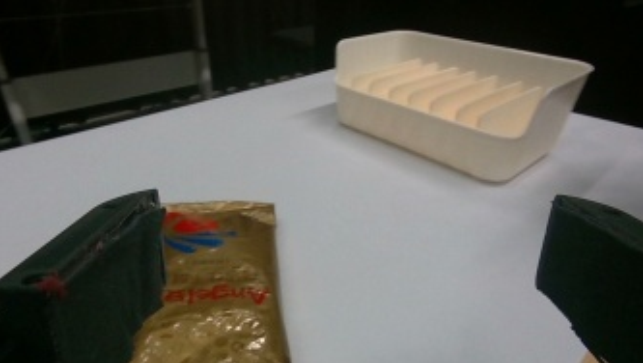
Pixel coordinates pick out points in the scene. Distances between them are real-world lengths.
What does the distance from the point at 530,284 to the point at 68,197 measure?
363mm

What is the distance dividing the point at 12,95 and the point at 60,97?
15.6 centimetres

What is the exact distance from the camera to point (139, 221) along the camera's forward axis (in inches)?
3.02

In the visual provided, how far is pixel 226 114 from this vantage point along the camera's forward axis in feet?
1.740

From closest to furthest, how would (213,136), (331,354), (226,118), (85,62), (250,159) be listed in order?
(331,354)
(250,159)
(213,136)
(226,118)
(85,62)

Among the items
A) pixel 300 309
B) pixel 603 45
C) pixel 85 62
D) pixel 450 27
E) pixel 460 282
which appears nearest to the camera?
pixel 300 309

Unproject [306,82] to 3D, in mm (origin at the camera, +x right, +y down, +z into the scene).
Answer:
(-25, -154, 658)

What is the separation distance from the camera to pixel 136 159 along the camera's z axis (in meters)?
0.418

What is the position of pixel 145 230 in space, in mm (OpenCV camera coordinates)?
(-33, 9, 78)

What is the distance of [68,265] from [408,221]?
29.2 cm

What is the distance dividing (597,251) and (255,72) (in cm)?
269.2

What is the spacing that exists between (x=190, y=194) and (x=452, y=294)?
0.747 feet

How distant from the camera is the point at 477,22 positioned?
3.532ft

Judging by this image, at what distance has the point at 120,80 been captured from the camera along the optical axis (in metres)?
1.703

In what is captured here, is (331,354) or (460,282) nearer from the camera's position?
(331,354)

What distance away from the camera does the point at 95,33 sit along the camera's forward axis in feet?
6.017

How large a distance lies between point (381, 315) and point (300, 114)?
338 mm

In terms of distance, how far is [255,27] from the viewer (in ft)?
8.260

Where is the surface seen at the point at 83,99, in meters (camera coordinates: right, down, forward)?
(-0.945, -0.326, 1.653)

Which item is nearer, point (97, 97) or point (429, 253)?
point (429, 253)

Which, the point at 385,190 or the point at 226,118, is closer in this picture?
the point at 385,190

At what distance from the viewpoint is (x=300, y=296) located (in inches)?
10.15

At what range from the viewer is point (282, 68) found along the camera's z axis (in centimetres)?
276.3
